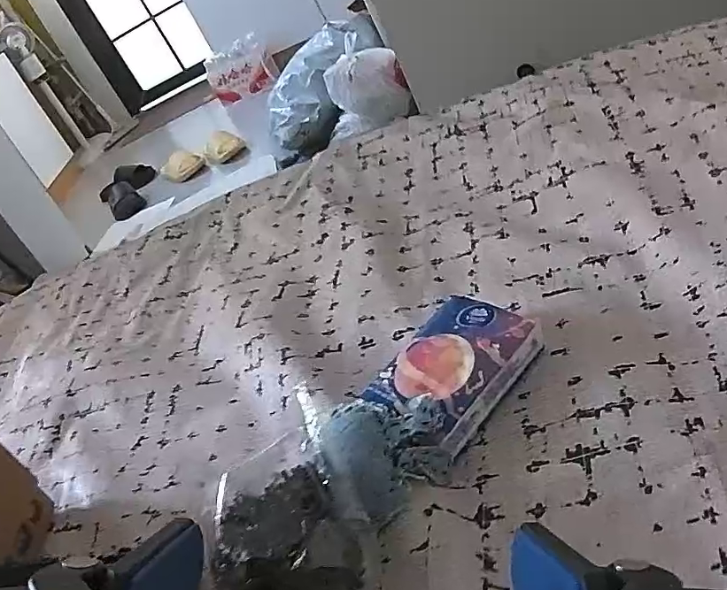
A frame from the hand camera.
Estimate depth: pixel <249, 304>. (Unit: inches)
Somewhere near 16.9 inches.
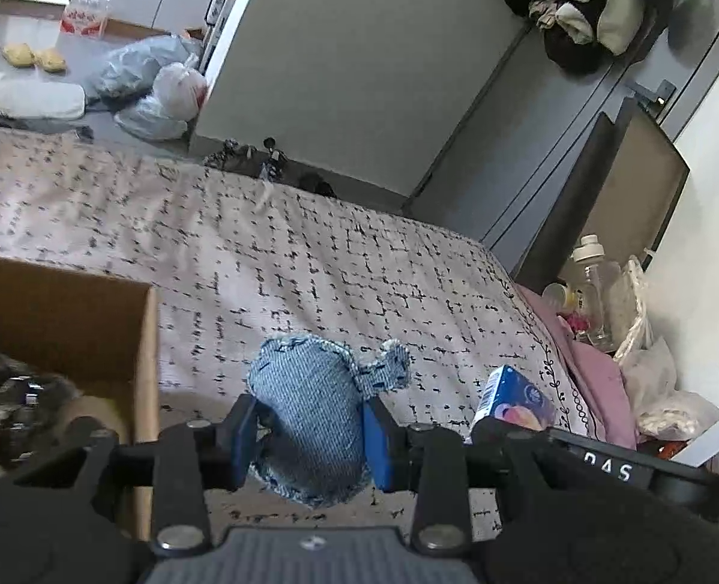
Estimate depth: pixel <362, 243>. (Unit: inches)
Somewhere near 23.0 inches.
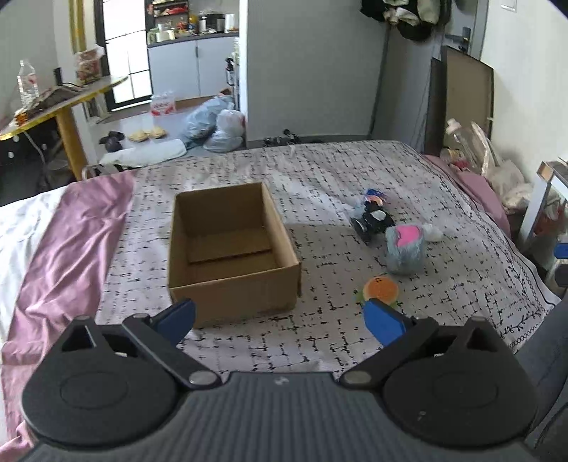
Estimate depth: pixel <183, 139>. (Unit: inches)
Somewhere near 69.6 inches.
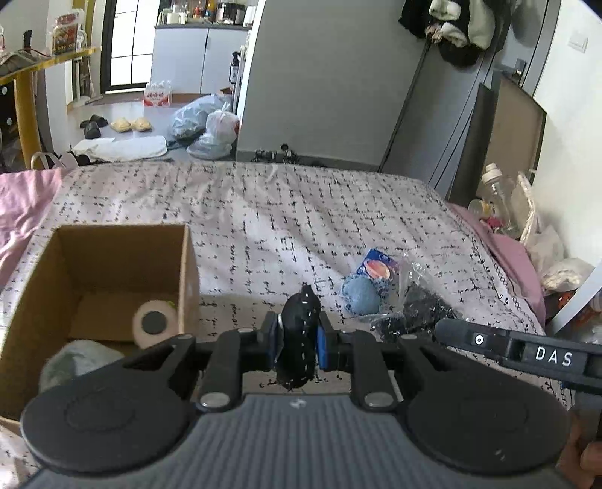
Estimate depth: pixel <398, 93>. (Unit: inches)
Somewhere near 53.9 inches.
